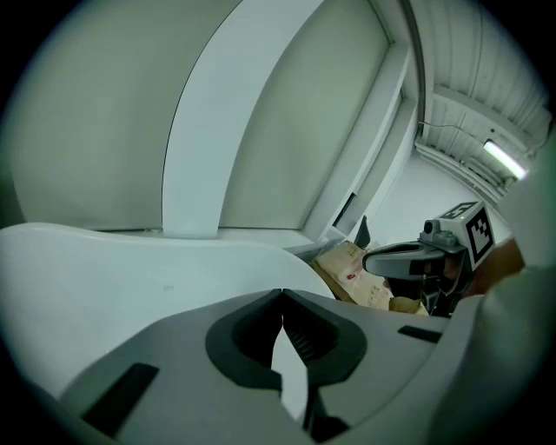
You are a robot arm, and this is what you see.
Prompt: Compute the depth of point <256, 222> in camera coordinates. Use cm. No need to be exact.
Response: About 89 cm

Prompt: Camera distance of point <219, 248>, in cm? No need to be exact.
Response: About 51 cm

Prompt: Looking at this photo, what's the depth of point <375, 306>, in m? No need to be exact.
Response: About 0.52 m

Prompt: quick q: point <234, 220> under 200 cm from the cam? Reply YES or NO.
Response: YES

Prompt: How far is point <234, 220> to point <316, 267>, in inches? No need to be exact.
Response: About 21 in

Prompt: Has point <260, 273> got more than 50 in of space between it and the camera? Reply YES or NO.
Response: NO

